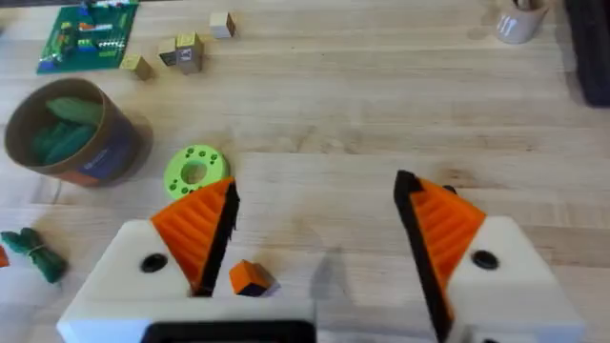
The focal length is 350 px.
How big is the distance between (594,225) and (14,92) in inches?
36.78

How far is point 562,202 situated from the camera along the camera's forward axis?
0.443m

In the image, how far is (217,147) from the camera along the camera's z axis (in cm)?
53.4

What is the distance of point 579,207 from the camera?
1.438 ft

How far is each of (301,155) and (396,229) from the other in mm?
169

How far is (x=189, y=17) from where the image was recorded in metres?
0.661

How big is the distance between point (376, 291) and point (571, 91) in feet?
1.325

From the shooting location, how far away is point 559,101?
1.645ft

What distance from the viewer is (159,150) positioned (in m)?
0.545

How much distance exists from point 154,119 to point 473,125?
1.618ft

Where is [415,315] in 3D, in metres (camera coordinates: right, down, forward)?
(0.124, 0.176, 0.409)

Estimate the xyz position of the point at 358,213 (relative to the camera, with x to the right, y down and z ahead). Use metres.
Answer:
(0.067, 0.063, 0.467)

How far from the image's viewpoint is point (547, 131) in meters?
0.484

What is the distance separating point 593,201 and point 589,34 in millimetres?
238

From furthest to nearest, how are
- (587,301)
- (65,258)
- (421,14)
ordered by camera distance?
1. (421,14)
2. (65,258)
3. (587,301)

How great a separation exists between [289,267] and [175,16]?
524 mm

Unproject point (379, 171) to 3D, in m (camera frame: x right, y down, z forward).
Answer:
(0.099, 0.007, 0.488)

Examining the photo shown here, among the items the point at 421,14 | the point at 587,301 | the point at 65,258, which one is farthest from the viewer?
the point at 421,14

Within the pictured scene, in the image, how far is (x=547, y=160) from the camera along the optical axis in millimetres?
467

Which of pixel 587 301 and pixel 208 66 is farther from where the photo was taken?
pixel 208 66

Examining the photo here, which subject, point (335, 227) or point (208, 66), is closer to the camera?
point (335, 227)

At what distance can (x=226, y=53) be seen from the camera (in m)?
0.611
